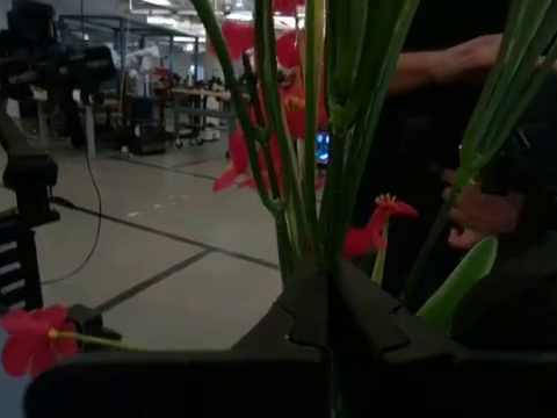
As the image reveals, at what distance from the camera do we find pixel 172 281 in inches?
87.17

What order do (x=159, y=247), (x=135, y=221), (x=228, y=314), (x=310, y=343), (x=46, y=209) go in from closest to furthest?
(x=310, y=343)
(x=46, y=209)
(x=228, y=314)
(x=159, y=247)
(x=135, y=221)

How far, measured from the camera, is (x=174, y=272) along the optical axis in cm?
231.9

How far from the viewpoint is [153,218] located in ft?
10.288

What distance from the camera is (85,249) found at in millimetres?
2537

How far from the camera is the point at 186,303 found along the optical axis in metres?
2.014

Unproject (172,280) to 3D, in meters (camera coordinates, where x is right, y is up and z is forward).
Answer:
(-0.620, -0.419, 2.228)

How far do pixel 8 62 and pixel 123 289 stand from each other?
1668 millimetres

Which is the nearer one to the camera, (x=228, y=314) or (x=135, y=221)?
(x=228, y=314)

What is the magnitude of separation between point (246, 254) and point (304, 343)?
2.575 metres

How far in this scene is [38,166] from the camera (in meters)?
0.814

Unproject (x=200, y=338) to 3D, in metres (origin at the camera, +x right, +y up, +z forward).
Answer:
(-0.361, -0.600, 1.751)

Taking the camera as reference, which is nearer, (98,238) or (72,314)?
(72,314)

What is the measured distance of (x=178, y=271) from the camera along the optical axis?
2.339m

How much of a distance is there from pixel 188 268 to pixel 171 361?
2432 millimetres

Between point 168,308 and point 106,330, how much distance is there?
1.582 metres

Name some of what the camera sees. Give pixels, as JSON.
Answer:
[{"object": "green stems", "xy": [310, 141]}]

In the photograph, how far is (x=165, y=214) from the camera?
324.2 cm
